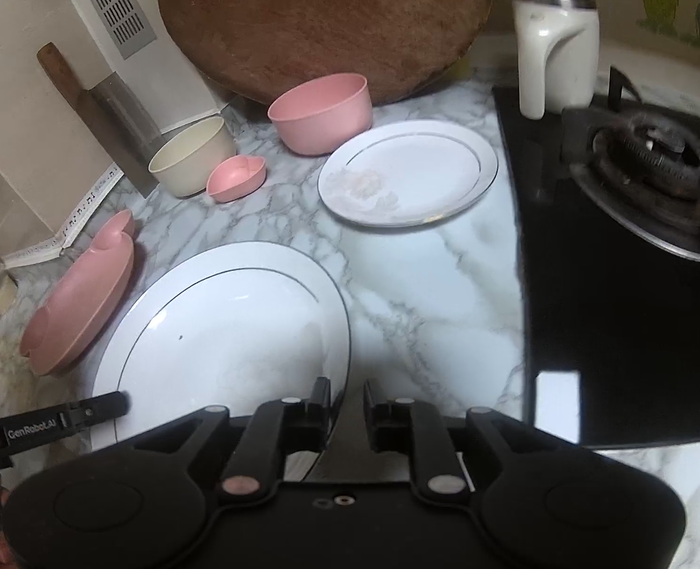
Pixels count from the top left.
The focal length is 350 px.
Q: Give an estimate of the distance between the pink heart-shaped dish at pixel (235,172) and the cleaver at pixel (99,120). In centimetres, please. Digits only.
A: 24.2
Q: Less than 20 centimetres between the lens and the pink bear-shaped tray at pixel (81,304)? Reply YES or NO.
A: NO
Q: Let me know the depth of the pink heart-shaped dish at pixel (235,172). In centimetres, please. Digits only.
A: 38.4
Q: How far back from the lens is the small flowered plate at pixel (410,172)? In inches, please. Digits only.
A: 11.7
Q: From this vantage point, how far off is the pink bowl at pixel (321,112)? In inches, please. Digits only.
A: 12.1
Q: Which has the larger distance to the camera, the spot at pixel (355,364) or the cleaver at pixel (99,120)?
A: cleaver at pixel (99,120)
